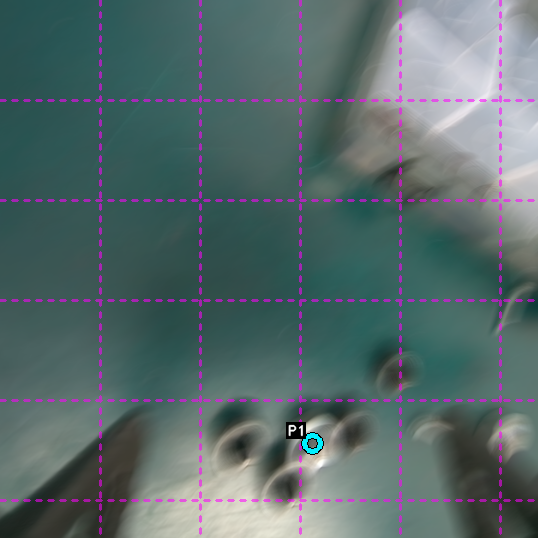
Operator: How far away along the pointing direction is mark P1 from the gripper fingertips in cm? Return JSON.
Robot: {"estimate_cm": 4.7}
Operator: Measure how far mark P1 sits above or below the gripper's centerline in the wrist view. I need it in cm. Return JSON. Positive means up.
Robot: {"up_cm": -7.2}
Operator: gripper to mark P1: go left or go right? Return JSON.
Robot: {"estimate": "right"}
